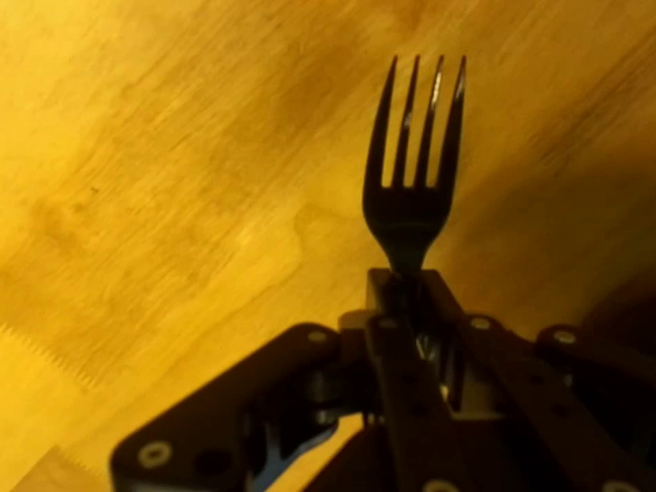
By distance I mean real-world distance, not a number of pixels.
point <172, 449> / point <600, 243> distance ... 20.9 cm.
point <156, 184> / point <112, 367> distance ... 9.7 cm.
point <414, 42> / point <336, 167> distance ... 5.5 cm.
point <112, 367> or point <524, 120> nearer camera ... Point <524, 120>.
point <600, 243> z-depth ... 22.7 cm.
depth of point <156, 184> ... 20.2 cm.
